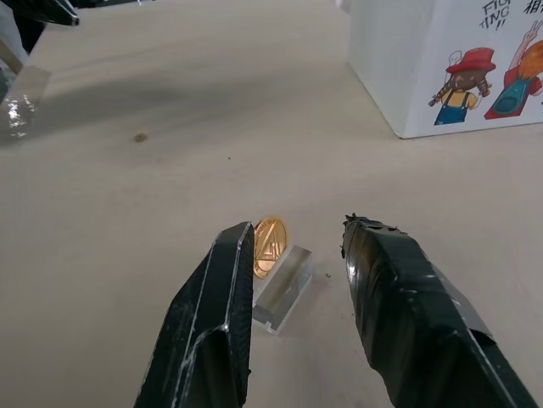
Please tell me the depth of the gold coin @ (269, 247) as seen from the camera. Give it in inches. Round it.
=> 5 inches.
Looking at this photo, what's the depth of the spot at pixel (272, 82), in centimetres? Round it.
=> It's roughly 28 centimetres from the lens.
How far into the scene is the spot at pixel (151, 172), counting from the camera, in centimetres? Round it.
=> That's 21 centimetres.
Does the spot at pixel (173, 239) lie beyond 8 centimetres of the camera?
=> Yep
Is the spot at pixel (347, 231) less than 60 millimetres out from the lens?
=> Nope
